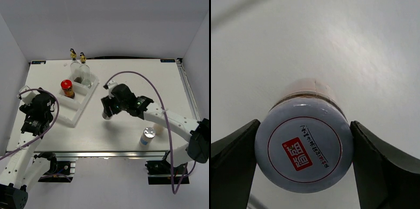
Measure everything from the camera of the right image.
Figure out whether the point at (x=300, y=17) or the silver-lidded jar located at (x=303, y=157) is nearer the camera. Pretty sure it's the silver-lidded jar located at (x=303, y=157).
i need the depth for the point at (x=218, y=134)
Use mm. Somewhere near 319 mm.
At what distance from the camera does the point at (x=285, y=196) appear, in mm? That's 317 mm.
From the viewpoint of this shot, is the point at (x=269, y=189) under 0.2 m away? no
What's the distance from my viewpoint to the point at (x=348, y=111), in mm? Estimated at 295 mm.
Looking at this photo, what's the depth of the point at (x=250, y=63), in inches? I'd say 12.0 in.
